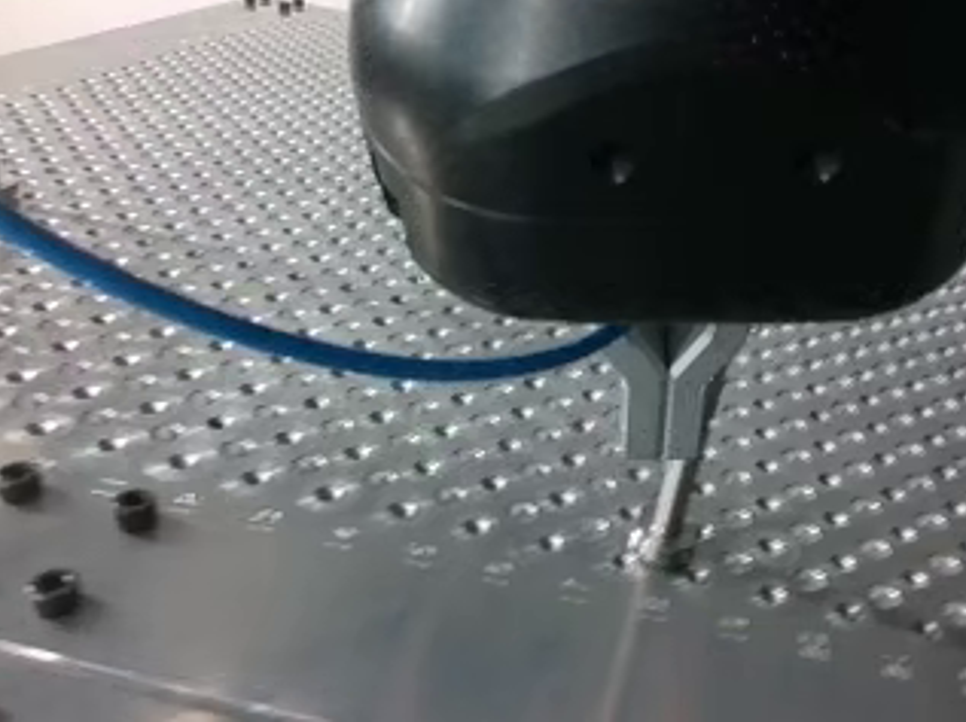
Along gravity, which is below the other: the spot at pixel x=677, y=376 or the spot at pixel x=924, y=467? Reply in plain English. Of the spot at pixel x=677, y=376 and the spot at pixel x=924, y=467, the spot at pixel x=924, y=467 is lower.
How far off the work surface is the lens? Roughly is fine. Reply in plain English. The lens's height over the work surface is 16 centimeters.
